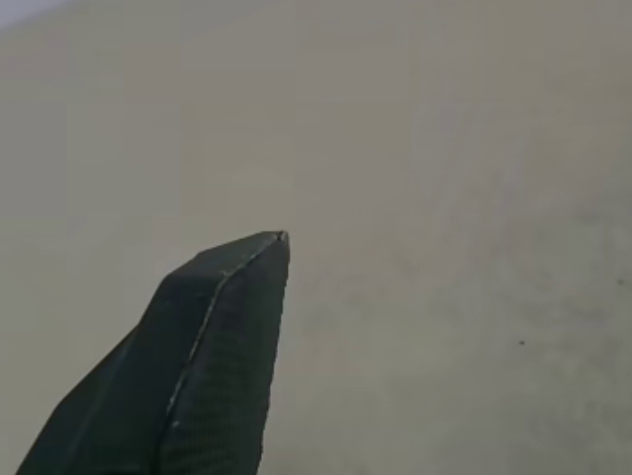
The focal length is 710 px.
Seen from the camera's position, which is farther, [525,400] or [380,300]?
[380,300]

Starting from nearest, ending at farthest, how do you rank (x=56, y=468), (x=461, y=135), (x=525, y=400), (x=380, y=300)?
(x=56, y=468), (x=525, y=400), (x=380, y=300), (x=461, y=135)

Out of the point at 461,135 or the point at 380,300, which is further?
the point at 461,135

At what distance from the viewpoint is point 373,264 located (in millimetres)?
235

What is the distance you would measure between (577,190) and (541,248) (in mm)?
29

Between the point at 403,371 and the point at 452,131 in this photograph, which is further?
the point at 452,131

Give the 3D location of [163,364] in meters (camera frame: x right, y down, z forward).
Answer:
(-0.014, 0.012, 0.069)

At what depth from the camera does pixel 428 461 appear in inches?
6.98

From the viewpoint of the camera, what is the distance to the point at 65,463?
63 mm

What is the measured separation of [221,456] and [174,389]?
0.011m

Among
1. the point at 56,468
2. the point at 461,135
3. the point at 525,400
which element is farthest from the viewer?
the point at 461,135

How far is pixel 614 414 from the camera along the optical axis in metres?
0.171

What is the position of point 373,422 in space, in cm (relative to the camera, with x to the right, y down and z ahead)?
(1.6, 4.9, 19.0)

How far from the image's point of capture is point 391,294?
0.222 meters

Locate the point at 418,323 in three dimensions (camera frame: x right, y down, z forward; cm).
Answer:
(3.1, 2.5, 21.0)

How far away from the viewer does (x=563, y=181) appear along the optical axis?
236mm

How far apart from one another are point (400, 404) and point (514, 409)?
0.031 metres

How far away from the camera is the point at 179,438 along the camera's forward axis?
0.216ft

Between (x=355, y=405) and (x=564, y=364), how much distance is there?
5.8cm

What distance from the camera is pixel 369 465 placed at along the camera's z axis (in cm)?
18.1

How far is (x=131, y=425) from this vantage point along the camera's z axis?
65 mm

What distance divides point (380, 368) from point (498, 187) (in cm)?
8.2

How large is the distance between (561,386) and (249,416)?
0.401 ft
